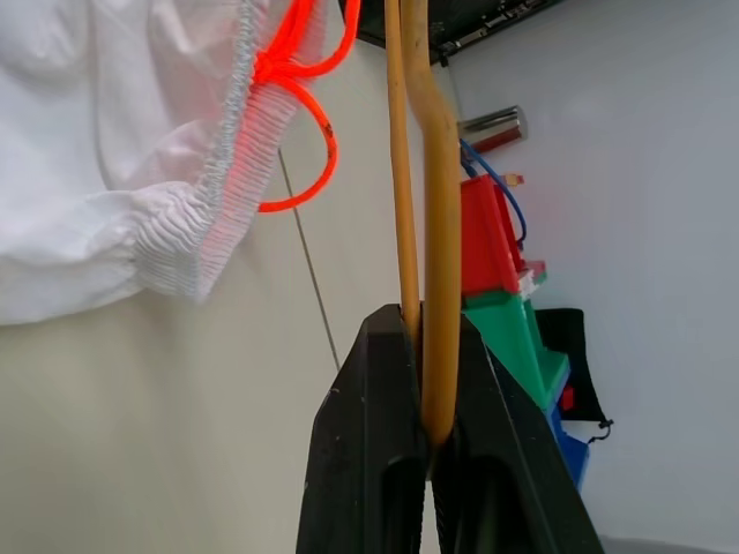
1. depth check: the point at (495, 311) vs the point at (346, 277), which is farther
the point at (495, 311)
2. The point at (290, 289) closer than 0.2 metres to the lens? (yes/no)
no
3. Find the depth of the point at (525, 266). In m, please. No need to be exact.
around 0.55 metres
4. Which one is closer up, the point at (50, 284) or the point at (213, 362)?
the point at (50, 284)
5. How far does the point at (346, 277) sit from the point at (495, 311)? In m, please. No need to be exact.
around 0.20 metres
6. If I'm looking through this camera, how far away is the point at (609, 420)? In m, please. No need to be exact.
around 0.61 metres
